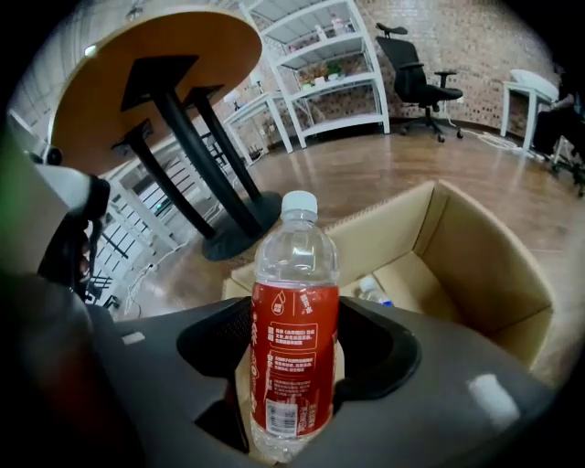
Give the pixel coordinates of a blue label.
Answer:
(387,303)

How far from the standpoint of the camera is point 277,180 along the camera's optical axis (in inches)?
39.76

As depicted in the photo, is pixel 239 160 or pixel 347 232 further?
pixel 239 160

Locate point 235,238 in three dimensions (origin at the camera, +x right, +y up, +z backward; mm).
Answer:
(-299, -46, -658)

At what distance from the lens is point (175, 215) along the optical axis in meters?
1.754

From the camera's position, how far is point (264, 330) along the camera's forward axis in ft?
0.226

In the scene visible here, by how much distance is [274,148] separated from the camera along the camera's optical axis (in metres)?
2.247

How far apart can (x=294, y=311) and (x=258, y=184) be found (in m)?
1.180

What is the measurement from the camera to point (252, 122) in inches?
79.75

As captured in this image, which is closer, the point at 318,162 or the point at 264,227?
the point at 264,227

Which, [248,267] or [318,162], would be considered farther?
[318,162]

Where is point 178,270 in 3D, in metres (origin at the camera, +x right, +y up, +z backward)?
(-0.698, -0.249, -0.661)

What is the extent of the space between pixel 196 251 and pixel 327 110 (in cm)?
223.6

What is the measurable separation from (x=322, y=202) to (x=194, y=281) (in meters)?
0.709

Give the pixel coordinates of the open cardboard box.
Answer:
(494, 266)

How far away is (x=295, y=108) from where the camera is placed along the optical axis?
5.247 ft

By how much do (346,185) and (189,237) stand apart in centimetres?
115.1

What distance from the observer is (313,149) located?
1.314 m

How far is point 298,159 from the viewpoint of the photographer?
1.226m
